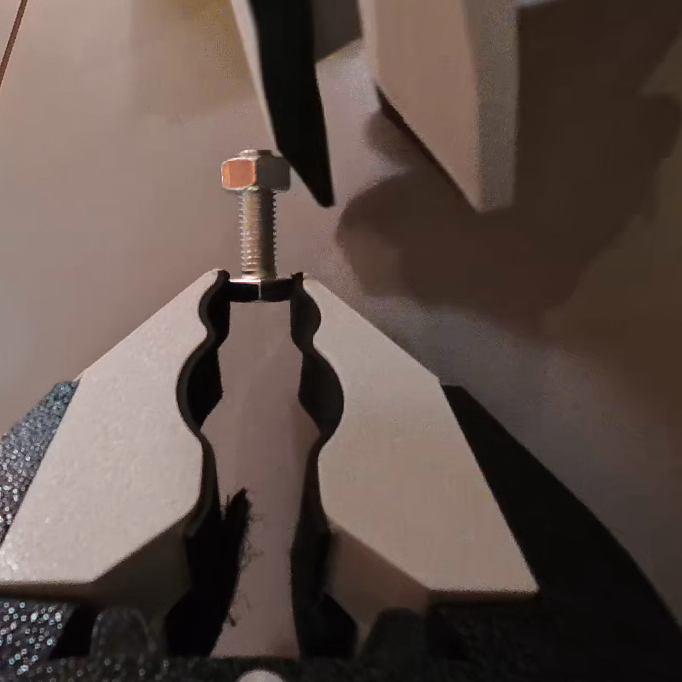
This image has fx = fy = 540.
(1) distance camera point (294, 524)
In cm, please. A rough figure will do.
Solution: 14
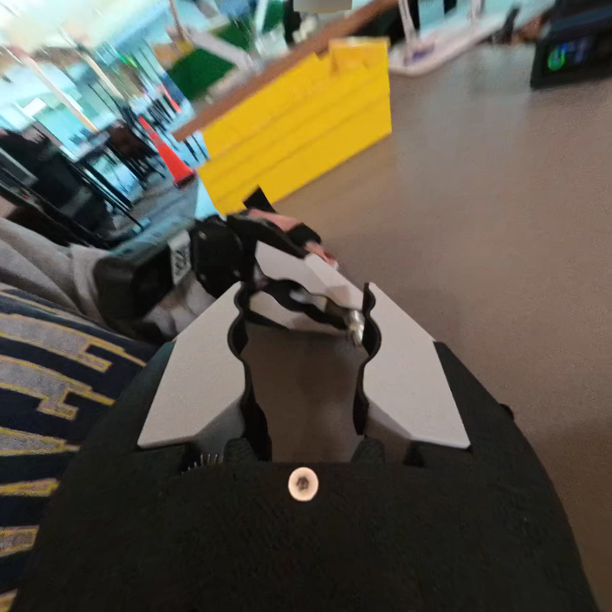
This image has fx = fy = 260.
(2) distance camera point (229, 390)
In cm, please. A rough figure will do.
Solution: 7
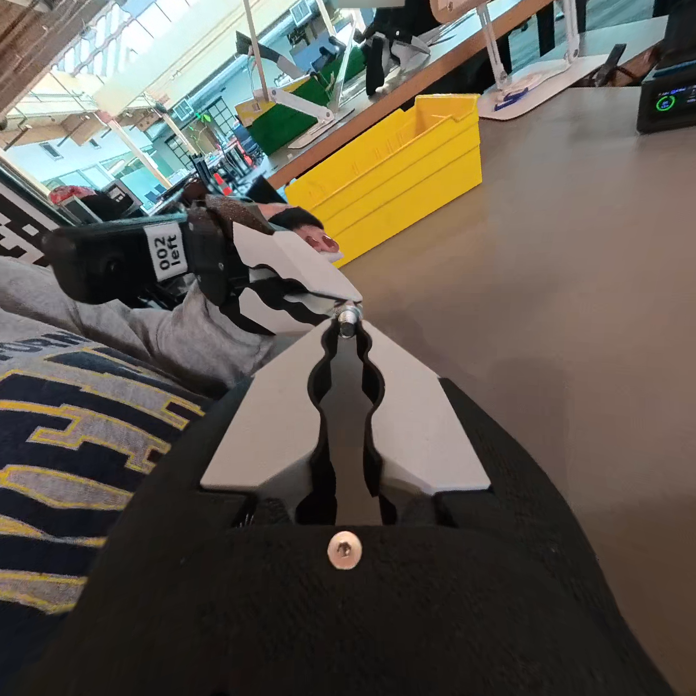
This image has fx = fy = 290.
(3) distance camera point (212, 42)
In cm, please. A rough figure will do.
Solution: 486
